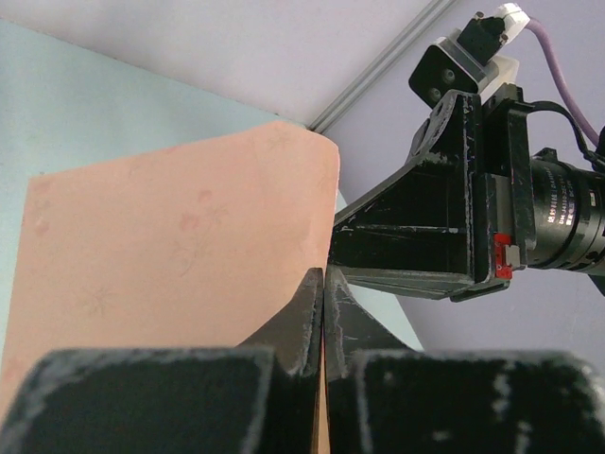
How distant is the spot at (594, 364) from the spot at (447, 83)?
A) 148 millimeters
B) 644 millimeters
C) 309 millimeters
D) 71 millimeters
B
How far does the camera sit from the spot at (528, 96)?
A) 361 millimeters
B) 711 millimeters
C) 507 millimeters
B
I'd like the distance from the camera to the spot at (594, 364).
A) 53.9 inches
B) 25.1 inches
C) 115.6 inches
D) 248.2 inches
B
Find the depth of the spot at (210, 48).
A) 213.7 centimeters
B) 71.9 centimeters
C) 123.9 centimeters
B
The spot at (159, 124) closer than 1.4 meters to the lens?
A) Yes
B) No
A
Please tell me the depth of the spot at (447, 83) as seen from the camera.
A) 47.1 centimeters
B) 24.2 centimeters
B
